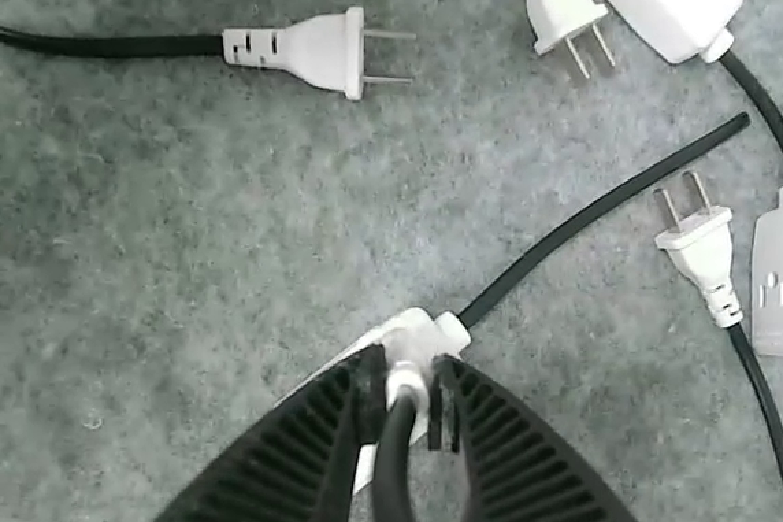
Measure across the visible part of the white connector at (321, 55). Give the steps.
Real size ≈ 1.9 cm
Edges: (315, 18), (327, 89)
Apparent size = √((327 - 315)² + (89 - 18)²) = 72 px
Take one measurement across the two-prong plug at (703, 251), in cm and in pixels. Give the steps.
Real size ≈ 2.0 cm
Edges: (679, 270), (729, 232)
Apparent size = √((729 - 679)² + (270 - 232)²) = 63 px
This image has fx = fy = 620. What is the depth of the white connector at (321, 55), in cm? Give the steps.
Depth = focal length · real size / apparent size = 620 · 1.9 / 72 = 16.4 cm
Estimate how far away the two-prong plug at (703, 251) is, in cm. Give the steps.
Depth = focal length · real size / apparent size = 620 · 2.0 / 63 = 19.7 cm
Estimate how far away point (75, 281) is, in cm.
16.1
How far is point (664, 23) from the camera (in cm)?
20.2
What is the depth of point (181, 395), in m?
0.166
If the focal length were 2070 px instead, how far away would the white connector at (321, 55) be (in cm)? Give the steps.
Depth = focal length · real size / apparent size = 2070 · 1.9 / 72 = 54.6 cm
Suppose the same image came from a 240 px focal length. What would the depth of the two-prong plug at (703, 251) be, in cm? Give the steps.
Depth = focal length · real size / apparent size = 240 · 2.0 / 63 = 7.6 cm
